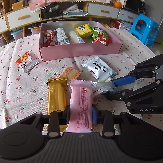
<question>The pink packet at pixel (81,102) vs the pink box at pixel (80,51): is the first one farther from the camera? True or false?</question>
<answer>false</answer>
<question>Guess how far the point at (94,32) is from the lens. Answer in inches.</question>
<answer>11.6 inches, roughly.</answer>
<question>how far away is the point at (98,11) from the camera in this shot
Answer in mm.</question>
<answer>About 915 millimeters.</answer>
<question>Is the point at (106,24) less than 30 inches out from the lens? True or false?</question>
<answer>false</answer>
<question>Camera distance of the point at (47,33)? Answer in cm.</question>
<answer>Approximately 27.3 centimeters.</answer>
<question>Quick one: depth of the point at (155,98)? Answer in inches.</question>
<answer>That's 3.5 inches.</answer>
